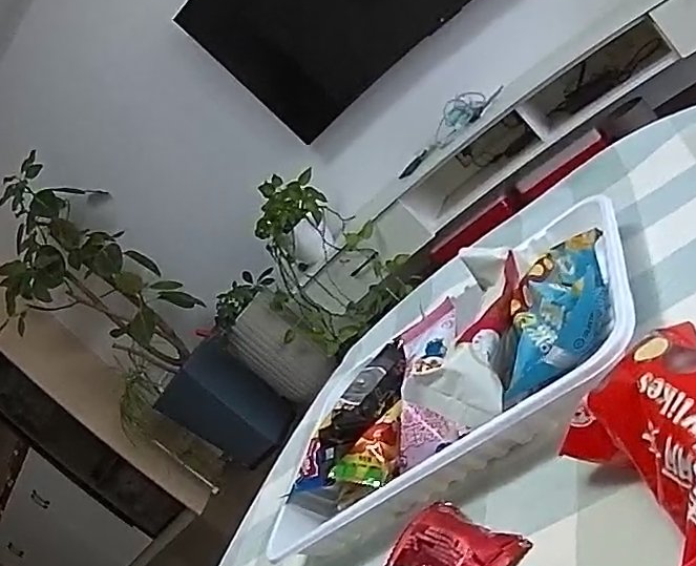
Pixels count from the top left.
[request] the point at (636, 177) further than 0.2 meters from cam
A: Yes
B: No
[reply] A
[request] the point at (92, 287) further than 1 meter from cam
A: No
B: Yes
[reply] B
[request] the point at (535, 184) further than 5 meters from cam
A: No
B: Yes
[reply] A
[request] the point at (268, 320) further than 1 meter from cam
A: Yes
B: No
[reply] A
[request] the point at (16, 550) further than 4.9 meters from cam
A: No
B: Yes
[reply] A
[request] the point at (90, 327) further than 1.2 meters from cam
A: No
B: Yes
[reply] B
[request] What is the distance between the camera and the point at (608, 392)?
A: 0.4 meters
B: 0.2 meters
[reply] B
